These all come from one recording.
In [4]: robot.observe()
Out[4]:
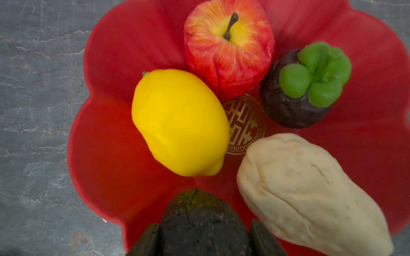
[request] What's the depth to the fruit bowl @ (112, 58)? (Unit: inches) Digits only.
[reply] 5.4
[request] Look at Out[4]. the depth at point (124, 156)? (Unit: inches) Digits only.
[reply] 5.3
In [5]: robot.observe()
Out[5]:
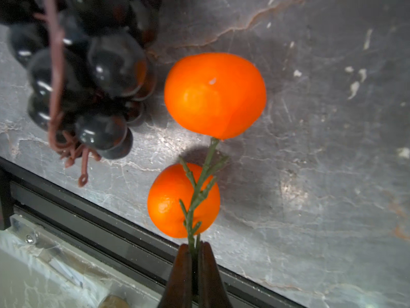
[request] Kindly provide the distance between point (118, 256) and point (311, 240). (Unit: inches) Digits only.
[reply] 6.4
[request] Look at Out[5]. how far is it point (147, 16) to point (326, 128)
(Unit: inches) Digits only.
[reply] 3.8
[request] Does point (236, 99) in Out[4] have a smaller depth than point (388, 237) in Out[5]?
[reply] no
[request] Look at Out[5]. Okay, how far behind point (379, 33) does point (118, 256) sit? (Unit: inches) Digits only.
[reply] 3.2
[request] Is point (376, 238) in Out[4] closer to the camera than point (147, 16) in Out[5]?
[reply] no
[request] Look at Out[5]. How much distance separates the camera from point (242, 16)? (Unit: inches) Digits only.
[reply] 3.4
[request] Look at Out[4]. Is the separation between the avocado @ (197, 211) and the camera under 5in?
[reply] yes
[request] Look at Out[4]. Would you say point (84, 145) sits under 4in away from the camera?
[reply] no
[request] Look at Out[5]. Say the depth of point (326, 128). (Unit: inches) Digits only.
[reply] 3.7
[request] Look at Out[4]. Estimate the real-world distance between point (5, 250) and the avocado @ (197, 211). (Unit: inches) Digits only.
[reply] 7.9
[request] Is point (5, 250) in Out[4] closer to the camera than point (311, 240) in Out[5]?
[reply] no
